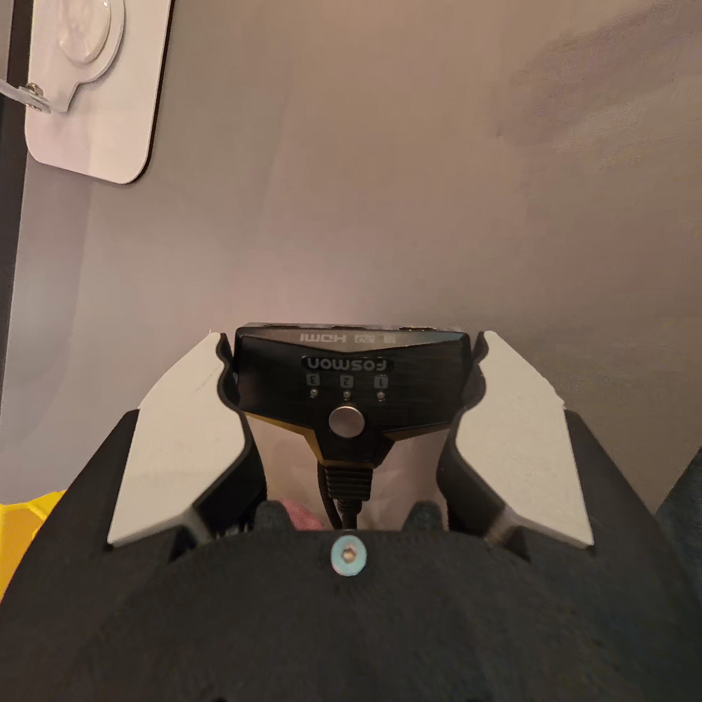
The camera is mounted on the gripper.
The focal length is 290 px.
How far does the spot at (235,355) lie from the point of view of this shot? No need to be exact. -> 5 in
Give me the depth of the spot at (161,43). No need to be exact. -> 9 in
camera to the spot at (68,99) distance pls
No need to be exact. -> 10 in
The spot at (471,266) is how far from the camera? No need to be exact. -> 7 in
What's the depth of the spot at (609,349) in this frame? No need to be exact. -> 6 in
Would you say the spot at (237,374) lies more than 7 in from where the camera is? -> No
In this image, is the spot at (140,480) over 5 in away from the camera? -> No
